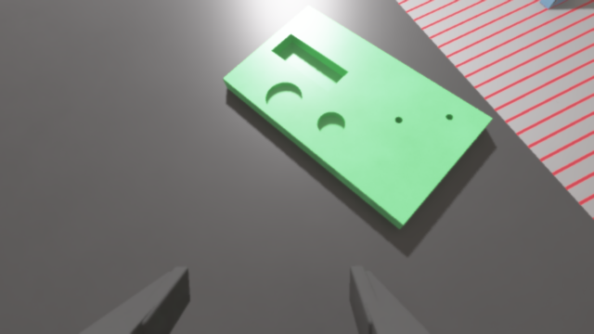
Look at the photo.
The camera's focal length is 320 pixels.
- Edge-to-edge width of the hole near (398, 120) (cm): 0.6 cm
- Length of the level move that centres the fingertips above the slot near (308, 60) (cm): 18.3 cm
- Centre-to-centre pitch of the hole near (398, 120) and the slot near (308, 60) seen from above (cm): 9.2 cm
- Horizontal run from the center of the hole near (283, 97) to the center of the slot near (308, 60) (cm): 4.2 cm
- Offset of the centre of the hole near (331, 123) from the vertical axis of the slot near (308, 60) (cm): 6.5 cm
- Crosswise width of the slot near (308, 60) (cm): 2.6 cm
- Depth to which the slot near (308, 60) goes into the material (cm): 1.1 cm
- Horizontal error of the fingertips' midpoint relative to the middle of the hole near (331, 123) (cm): 12.4 cm
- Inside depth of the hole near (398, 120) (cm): 0.8 cm
